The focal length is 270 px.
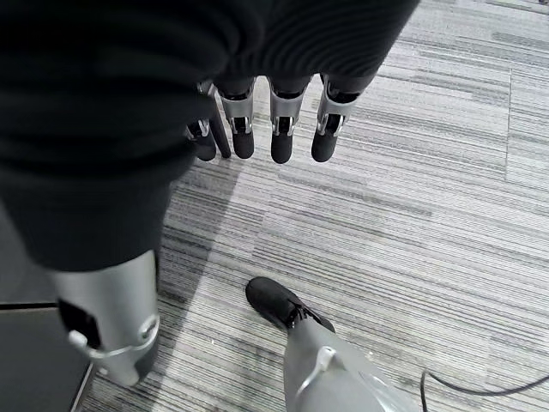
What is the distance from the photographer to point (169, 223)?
63.2 cm

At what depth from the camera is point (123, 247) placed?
0.066 m

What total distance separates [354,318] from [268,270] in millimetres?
196

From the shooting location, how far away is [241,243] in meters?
0.604

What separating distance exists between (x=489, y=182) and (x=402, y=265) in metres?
0.279

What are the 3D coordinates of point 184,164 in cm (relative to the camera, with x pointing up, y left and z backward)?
(1.4, 2.0, -6.9)

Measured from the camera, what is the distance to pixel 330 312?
546mm

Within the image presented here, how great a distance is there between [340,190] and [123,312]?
59.6cm

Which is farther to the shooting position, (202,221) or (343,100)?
(202,221)

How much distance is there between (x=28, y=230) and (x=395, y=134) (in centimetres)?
73.2

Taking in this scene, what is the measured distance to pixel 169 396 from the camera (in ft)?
1.714

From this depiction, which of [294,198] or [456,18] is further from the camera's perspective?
[456,18]

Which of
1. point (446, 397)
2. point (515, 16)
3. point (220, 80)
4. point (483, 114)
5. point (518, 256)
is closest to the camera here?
point (220, 80)

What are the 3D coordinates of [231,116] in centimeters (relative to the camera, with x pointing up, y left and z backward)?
(5.9, 1.8, -15.5)

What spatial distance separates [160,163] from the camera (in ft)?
0.204

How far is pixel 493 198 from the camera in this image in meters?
0.589

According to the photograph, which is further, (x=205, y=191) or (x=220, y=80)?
(x=205, y=191)

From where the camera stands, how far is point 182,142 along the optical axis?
6.6 cm

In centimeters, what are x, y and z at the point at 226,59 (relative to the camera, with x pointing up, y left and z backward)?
(3.8, 0.8, -6.4)

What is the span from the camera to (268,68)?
0.073 m

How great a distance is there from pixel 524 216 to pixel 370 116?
1.298ft

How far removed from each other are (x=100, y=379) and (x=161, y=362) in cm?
12.5

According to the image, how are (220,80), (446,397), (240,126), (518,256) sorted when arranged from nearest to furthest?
(220,80) < (240,126) < (446,397) < (518,256)
